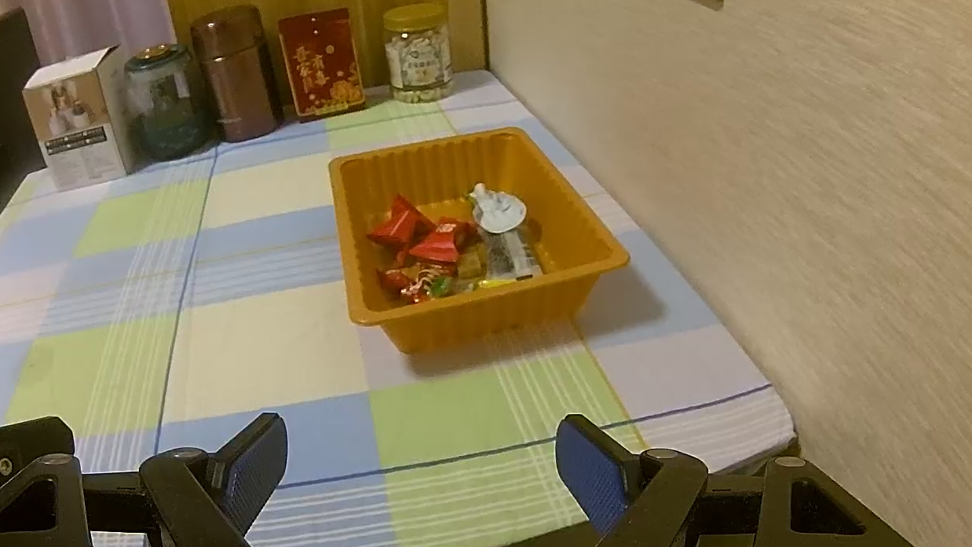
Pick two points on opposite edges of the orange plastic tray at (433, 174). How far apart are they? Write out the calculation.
True span ≈ 21.3 cm
Edge pixels: (342, 262), (593, 212)
Span in pixels = sqrt((593 - 342)^2 + (262 - 212)^2) = 256 px
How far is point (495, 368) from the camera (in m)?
0.44
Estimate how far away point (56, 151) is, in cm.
76.3
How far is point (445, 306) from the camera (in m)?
0.41
